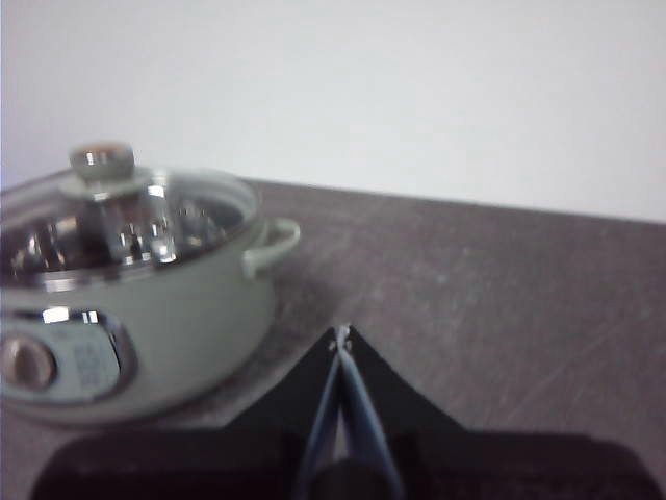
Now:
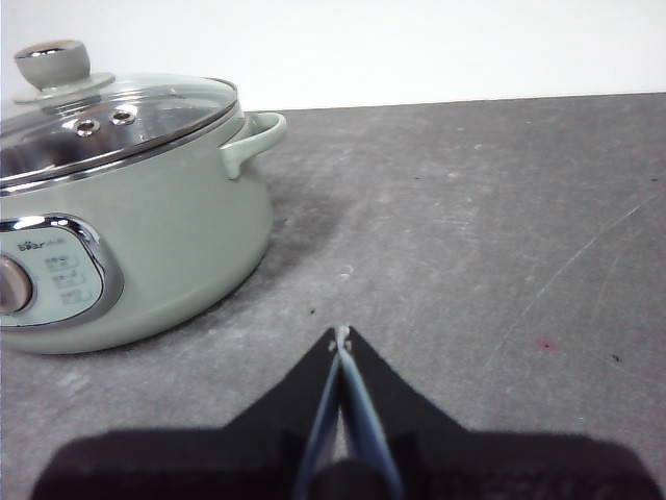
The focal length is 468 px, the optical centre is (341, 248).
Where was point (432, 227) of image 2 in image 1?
[419, 332]
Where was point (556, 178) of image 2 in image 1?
[534, 296]
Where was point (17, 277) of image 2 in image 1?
[44, 360]
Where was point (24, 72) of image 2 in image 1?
[76, 168]
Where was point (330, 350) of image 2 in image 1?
on the gripper
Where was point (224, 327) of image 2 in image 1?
[218, 411]
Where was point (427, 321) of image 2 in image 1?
hidden
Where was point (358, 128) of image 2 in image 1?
[358, 215]
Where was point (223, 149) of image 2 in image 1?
[243, 255]
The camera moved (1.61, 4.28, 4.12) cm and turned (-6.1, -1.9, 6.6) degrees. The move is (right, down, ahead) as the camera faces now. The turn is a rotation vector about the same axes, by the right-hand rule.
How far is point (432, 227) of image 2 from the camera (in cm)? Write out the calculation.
Match in image 1: (419, 332)
Lens distortion: small
Without the rotation = (419, 332) rotated by (6.1, 1.9, -6.6) degrees = (440, 272)
Shift in y = 272 - 227 = 45 px
Pixels from centre = 272 - 248 = 24 px
Depth = (focal length * move down - pixels from centre * move ahead) / shift = (468 * 4.28 - 24 * 4.12) / 45 = (2003.04 - 98.88) / 45 = 1904.16 / 45 = 42.3 cm
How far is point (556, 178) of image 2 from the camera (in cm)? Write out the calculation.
Match in image 1: (534, 296)
Lens distortion: small
Without the rotation = (534, 296) rotated by (6.1, 1.9, -6.6) degrees = (553, 223)
Shift in y = 223 - 178 = 45 px
Pixels from centre = 223 - 248 = -25 px
Depth = (focal length * move down - pixels from centre * move ahead) / shift = (468 * 4.28 - (-25) * 4.12) / 45 = (2003.04 - (-103)) / 45 = 2106.04 / 45 = 46.8 cm
